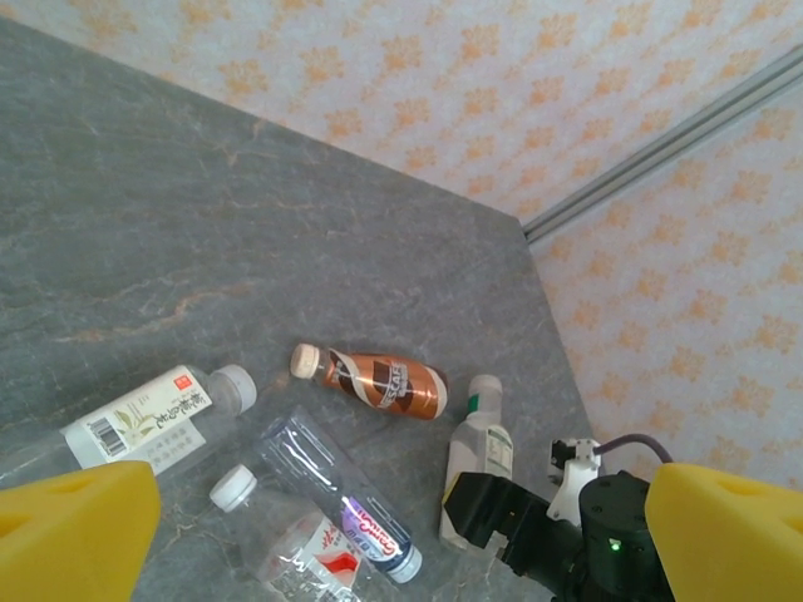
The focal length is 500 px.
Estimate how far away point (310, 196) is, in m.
0.611
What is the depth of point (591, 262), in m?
0.909
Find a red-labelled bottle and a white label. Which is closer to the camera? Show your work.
Red-labelled bottle: pixel (399, 385), depth: about 49.4 cm
White label: pixel (129, 429), depth: about 32.4 cm
Comparison: 32.4 < 49.4
Answer: white label
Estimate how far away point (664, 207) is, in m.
0.819
